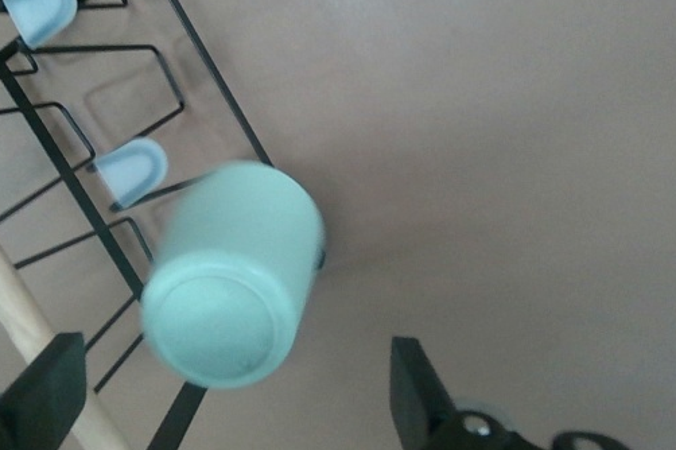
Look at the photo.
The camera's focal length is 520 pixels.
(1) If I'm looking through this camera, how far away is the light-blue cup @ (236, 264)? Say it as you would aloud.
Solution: eight inches
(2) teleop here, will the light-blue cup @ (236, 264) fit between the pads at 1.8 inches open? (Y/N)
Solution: N
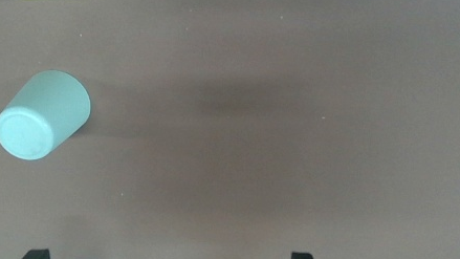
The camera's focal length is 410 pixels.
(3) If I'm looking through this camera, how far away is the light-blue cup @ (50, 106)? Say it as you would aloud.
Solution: fifteen inches
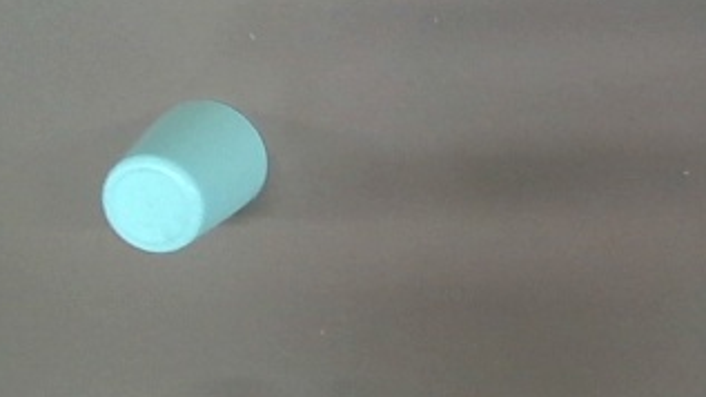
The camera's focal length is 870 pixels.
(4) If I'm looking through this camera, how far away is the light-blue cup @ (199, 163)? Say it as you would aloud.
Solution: eighteen inches
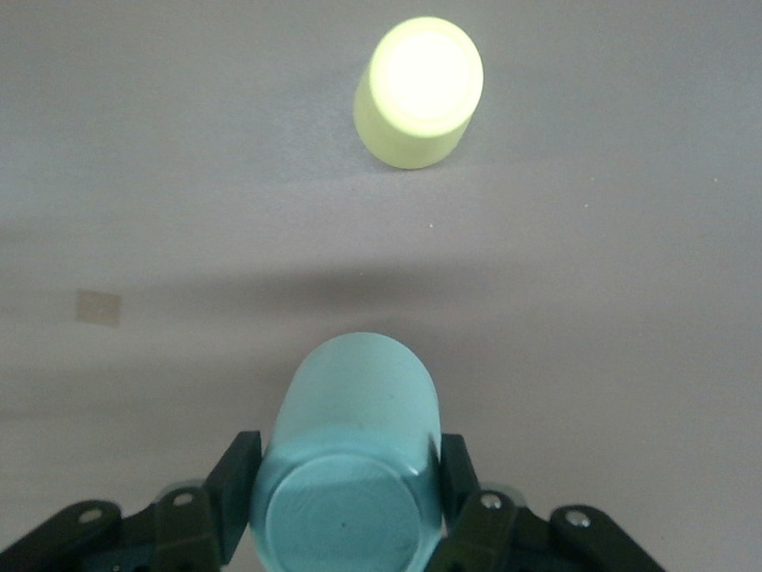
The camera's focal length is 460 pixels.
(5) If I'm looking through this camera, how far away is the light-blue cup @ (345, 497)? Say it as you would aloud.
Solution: five inches
